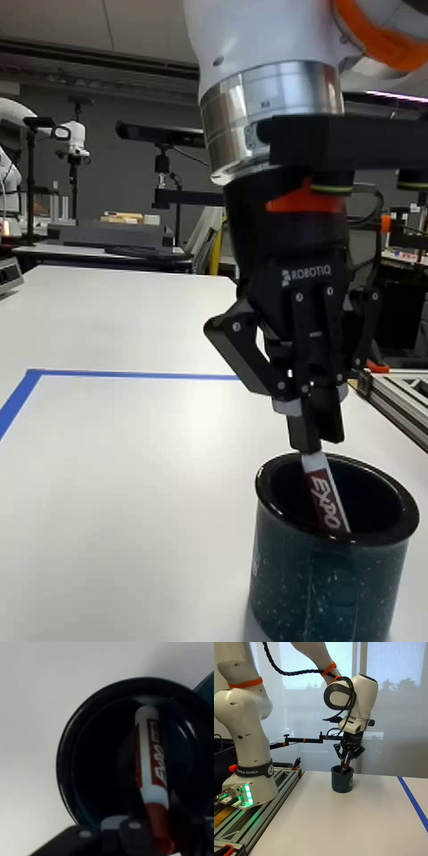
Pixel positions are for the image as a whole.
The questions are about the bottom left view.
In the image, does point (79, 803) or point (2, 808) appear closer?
point (79, 803)

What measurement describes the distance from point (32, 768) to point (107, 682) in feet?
0.321

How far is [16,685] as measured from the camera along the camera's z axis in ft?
0.976

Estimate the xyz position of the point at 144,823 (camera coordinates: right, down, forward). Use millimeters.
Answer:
(14, 28, 128)

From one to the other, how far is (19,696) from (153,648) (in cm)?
11.9

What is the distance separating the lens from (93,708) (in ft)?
0.625

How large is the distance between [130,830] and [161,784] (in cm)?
4.9

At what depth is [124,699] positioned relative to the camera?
0.191m

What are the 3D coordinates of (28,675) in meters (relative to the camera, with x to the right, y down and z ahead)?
(-0.067, -0.063, 0.296)

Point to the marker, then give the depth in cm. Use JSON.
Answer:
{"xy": [150, 757], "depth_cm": 18.1}

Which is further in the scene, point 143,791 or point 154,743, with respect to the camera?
point 154,743

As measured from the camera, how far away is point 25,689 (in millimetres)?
297

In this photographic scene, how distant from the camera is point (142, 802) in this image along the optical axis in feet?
0.495

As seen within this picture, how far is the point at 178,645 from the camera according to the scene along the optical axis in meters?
0.285

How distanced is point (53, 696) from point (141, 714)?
11.3 cm

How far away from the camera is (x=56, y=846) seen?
0.111m

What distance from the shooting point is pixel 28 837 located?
30.1cm

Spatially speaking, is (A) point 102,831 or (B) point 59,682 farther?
(B) point 59,682
